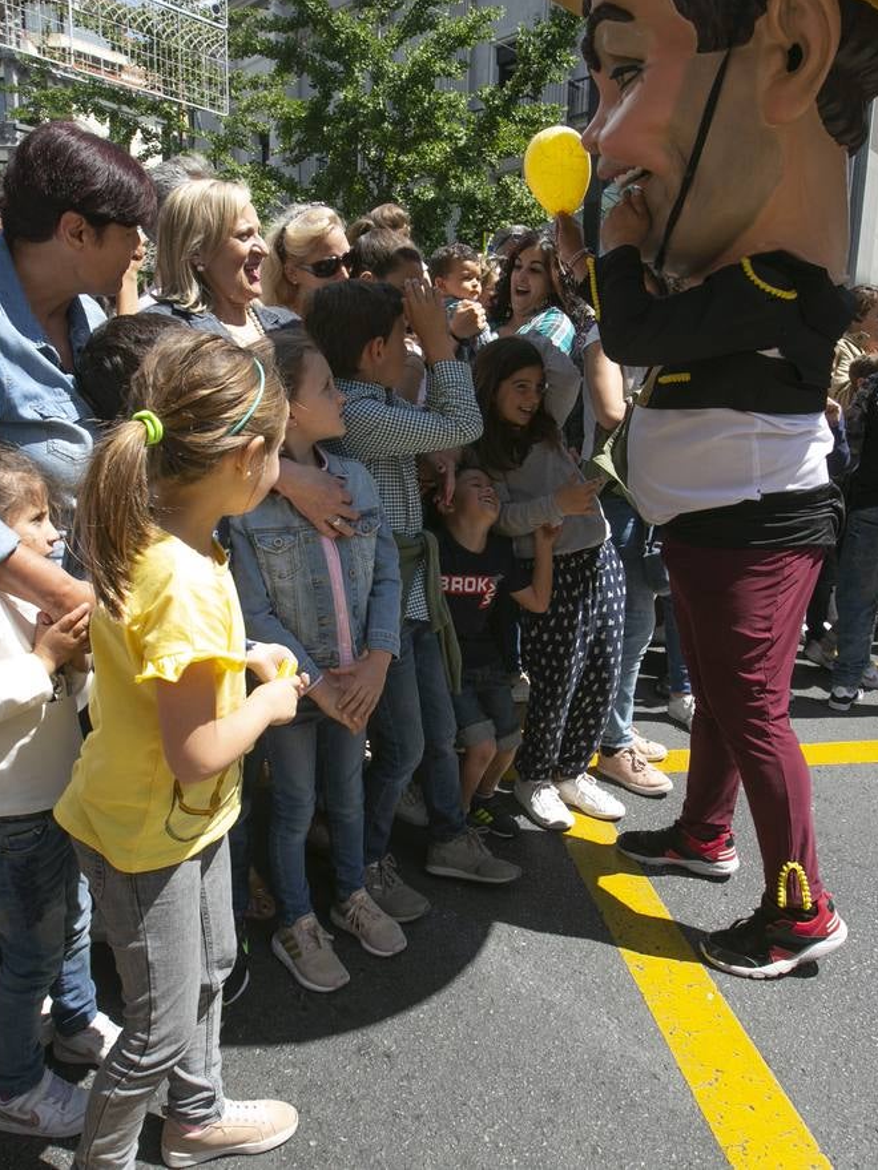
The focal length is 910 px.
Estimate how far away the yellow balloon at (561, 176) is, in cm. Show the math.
Endpoints: (554, 125), (554, 217)
Actual span ≈ 26.8 cm
Apparent span = 217 − 125 = 92 px
Depth = focal length × actual span ÷ apparent span = 910 × 26.8 ÷ 92 = 265.1 cm
